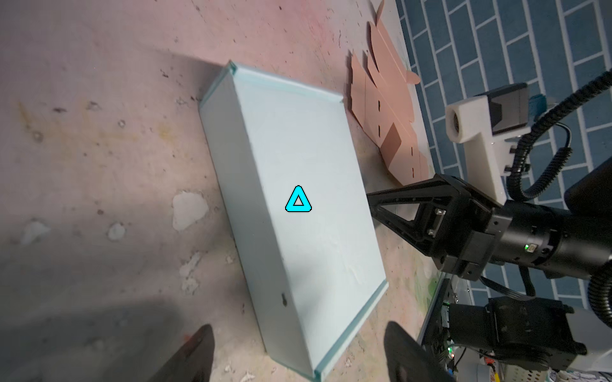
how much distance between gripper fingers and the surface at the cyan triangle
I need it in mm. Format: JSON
{"result_mm": 62}
